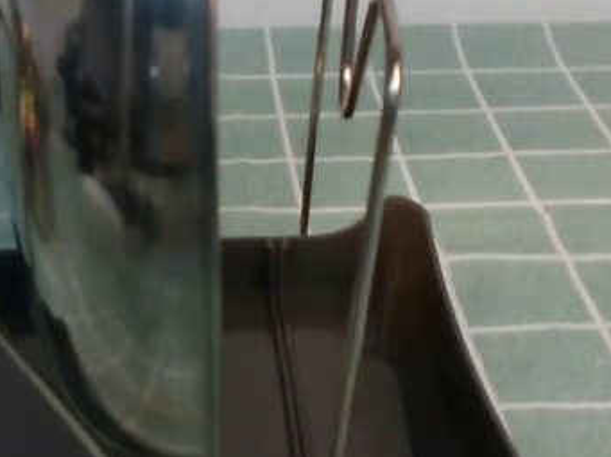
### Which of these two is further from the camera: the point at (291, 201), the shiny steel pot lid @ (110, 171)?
Looks like the point at (291, 201).

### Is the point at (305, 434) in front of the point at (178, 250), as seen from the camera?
nope

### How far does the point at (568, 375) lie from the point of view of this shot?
It's about 18.6 in away.

